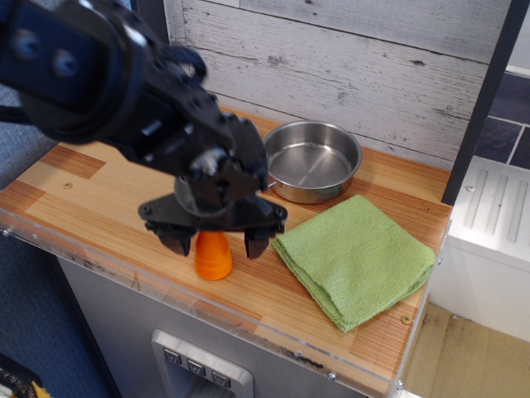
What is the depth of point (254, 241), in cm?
35.6
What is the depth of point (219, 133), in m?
0.223
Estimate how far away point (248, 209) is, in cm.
34.6
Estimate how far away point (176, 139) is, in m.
0.208
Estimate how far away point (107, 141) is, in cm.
19.8
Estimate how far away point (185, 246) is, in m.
0.390
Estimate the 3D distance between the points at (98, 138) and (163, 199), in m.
0.181
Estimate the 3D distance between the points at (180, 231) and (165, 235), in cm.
1.5
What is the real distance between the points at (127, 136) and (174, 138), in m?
0.019
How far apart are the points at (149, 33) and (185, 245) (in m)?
0.206
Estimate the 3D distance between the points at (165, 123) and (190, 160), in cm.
2.4
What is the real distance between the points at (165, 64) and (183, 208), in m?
0.109
